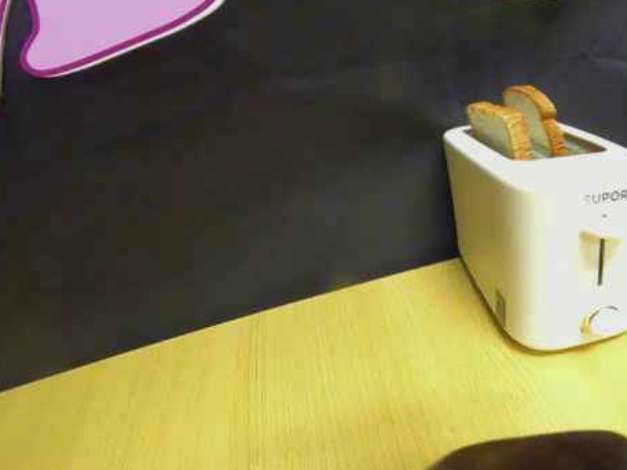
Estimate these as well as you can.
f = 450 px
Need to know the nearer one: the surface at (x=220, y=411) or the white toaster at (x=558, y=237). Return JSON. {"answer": "white toaster at (x=558, y=237)"}
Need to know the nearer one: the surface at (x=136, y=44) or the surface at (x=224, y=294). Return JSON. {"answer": "surface at (x=136, y=44)"}
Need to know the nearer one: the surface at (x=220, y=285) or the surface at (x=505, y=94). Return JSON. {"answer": "surface at (x=505, y=94)"}
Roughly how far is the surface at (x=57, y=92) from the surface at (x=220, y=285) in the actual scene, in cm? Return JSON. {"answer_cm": 27.4}
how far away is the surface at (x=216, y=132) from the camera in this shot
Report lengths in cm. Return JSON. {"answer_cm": 35.9}
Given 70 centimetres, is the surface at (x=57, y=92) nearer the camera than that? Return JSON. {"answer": true}
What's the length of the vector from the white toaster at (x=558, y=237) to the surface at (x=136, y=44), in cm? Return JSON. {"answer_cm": 33.2}
